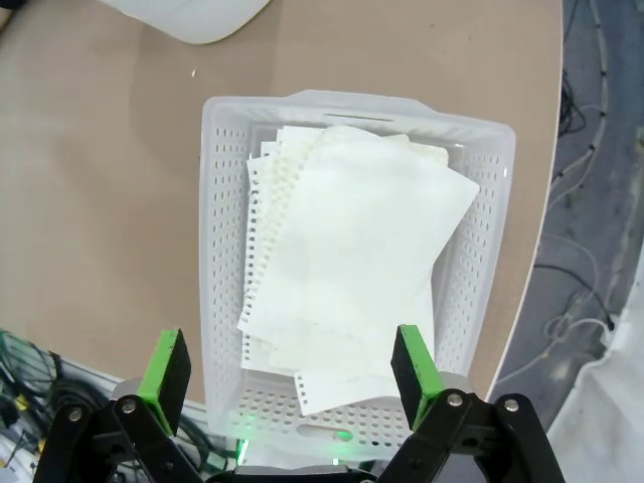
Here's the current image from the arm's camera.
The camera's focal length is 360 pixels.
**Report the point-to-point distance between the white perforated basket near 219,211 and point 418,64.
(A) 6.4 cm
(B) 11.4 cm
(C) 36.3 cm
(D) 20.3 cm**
D

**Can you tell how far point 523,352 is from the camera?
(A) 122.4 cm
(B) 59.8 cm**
A

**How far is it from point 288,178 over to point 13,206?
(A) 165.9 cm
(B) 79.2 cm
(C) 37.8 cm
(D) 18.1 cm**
C

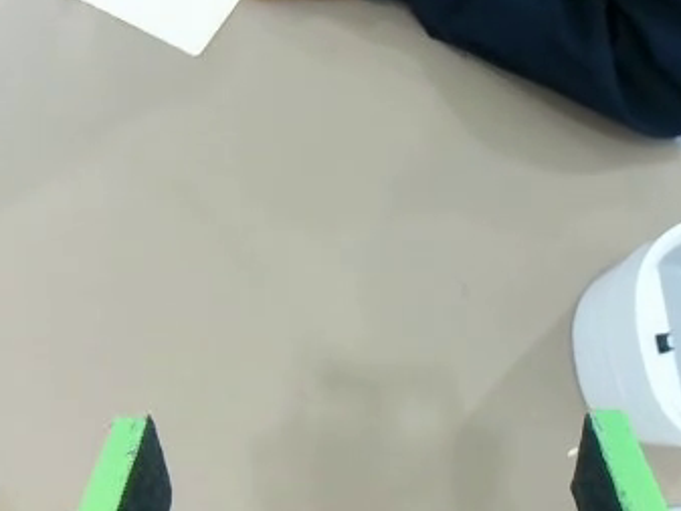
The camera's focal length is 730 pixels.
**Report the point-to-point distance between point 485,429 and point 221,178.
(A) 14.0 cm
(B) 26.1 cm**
B

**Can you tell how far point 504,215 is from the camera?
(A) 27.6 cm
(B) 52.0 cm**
B

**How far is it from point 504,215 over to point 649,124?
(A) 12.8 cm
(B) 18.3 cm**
A

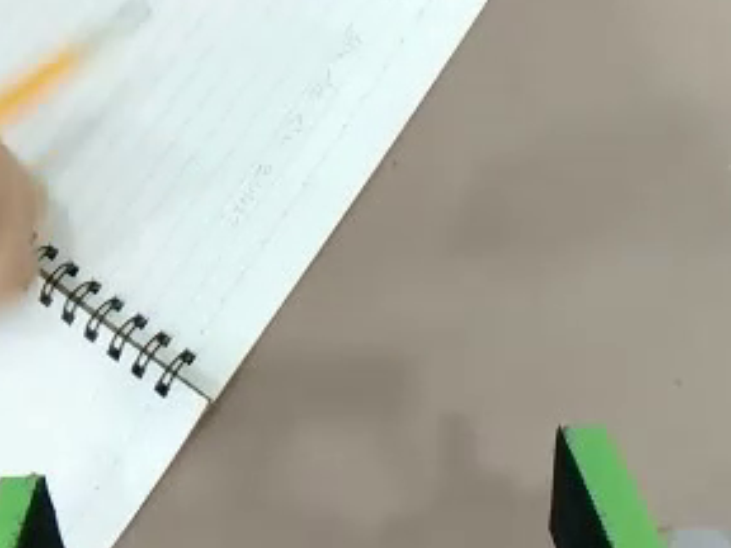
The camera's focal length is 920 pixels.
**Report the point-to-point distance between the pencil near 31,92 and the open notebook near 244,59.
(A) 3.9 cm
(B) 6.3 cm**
B

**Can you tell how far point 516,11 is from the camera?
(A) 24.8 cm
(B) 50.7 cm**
A

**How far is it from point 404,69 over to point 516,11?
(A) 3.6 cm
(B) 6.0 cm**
A

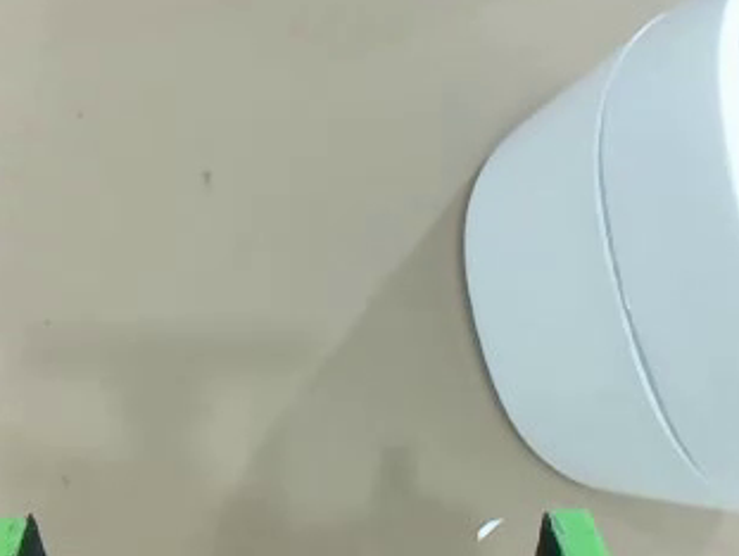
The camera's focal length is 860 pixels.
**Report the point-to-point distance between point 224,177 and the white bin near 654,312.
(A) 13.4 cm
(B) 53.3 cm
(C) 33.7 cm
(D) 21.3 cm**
A

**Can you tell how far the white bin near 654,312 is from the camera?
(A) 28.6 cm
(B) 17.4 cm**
B

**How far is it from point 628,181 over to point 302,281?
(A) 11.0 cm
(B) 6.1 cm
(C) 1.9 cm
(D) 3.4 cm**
A

